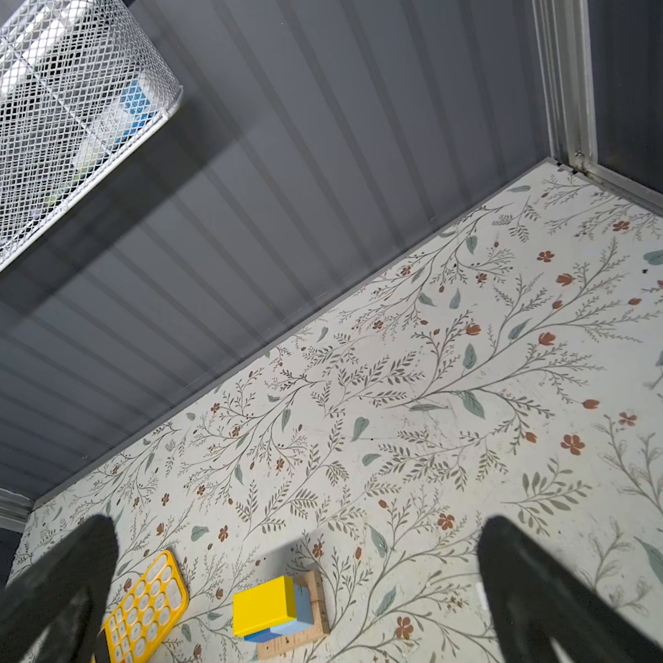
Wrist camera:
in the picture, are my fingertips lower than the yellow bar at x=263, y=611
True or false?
False
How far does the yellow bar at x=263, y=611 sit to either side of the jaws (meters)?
0.029 meters left
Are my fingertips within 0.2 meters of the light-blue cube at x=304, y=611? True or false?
False
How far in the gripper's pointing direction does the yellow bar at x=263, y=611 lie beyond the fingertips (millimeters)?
129 millimeters
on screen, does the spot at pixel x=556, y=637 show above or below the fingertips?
Below
